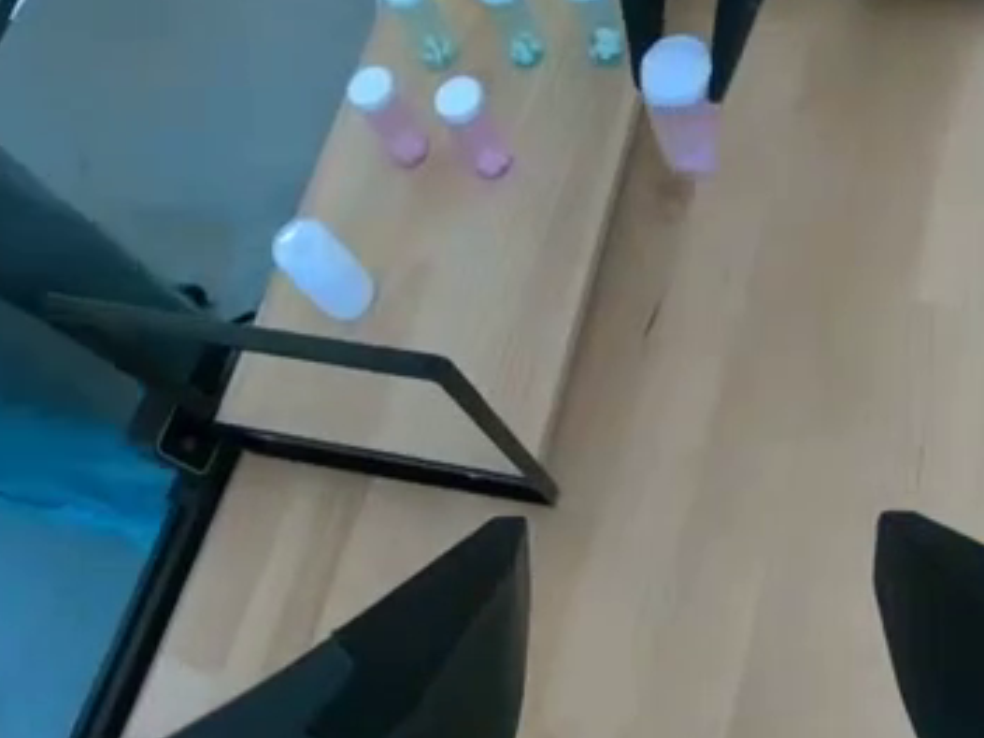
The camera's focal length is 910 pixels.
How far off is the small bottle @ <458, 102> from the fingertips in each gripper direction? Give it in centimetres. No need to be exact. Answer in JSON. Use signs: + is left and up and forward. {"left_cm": 10, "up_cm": 4, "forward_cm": 42}
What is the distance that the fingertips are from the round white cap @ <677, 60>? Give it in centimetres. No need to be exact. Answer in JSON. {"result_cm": 27}
